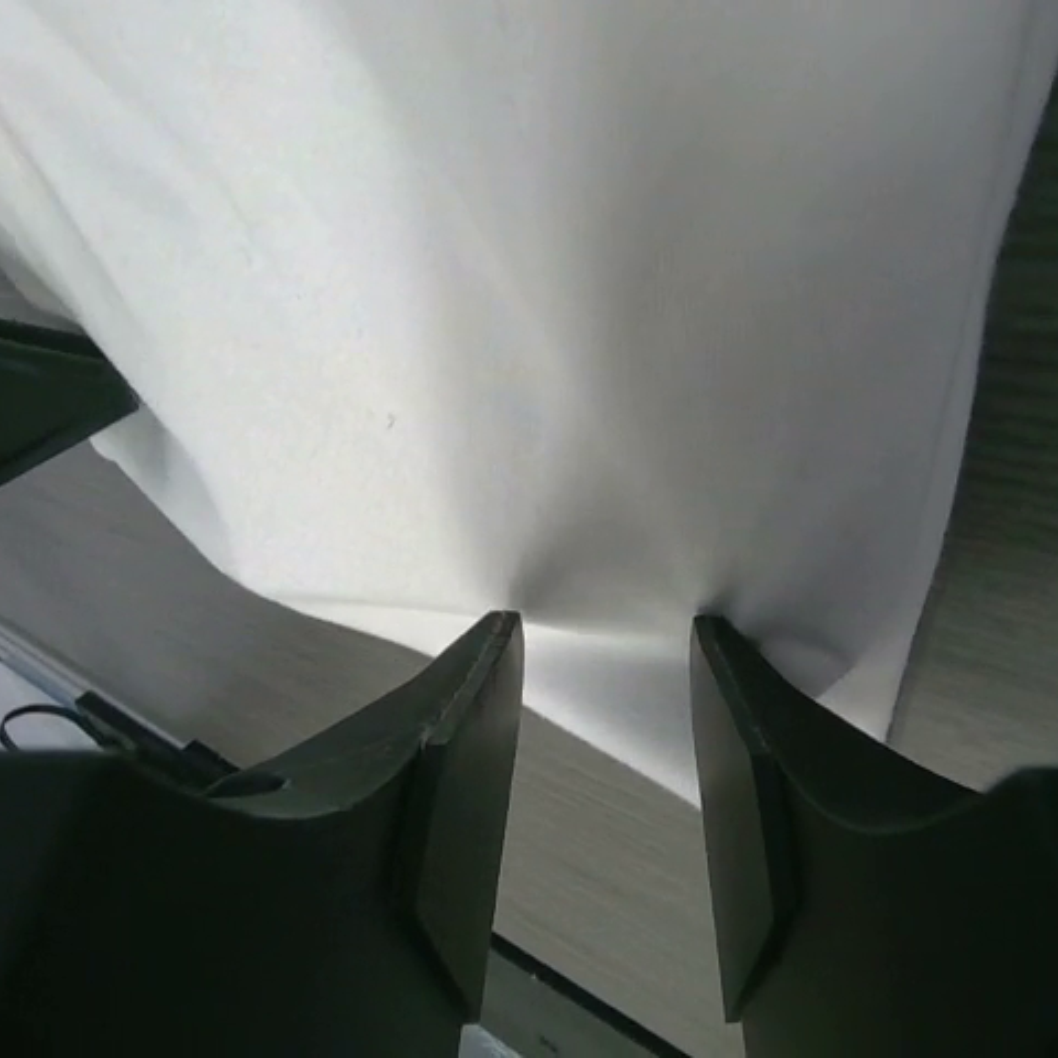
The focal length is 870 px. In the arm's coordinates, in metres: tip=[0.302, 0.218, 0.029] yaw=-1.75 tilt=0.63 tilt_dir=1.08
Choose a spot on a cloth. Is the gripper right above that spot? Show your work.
Cloth: at (558, 309)
Spot straight below the gripper: (623, 609)
Error right in the image ≈ -0.015 m
Error up in the image ≈ 0.052 m
Image right, in the arm's axes = (cos(yaw), sin(yaw)) = (cos(-1.75), sin(-1.75)) = (-0.178, -0.984)
Image up, in the arm's axes = (-sin(yaw), cos(yaw)) = (0.984, -0.178)
Move = error right × image right + error up × image up = -0.015 × (-0.178, -0.984) + 0.052 × (0.984, -0.178) = (0.054, 0.006) m
Target = tip + move = (0.302, 0.218) + (0.054, 0.006) = (0.356, 0.224) m
Distance to move = √(0.054² + 0.006²) = 0.054 m
Lined up (within 0.02 m)? 0.054 ≥ 0.02, so no
